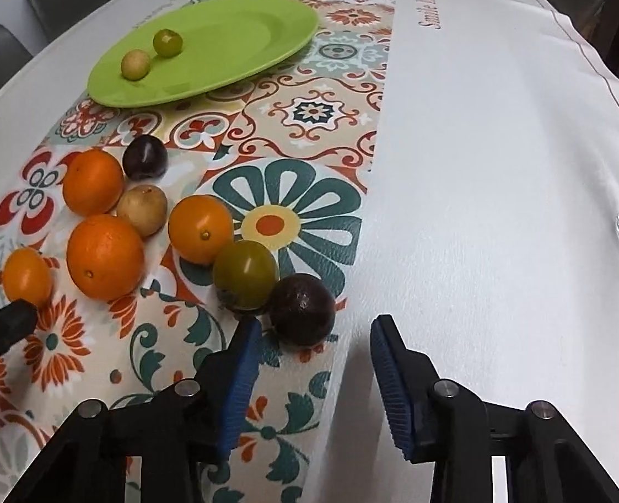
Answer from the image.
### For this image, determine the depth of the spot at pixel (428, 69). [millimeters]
235mm

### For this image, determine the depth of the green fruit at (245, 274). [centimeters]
13.0cm

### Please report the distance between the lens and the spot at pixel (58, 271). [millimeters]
161mm

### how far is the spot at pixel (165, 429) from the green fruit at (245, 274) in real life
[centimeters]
7.3cm

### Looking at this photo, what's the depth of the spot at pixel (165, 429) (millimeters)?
64mm

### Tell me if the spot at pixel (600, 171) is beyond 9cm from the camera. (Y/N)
Y

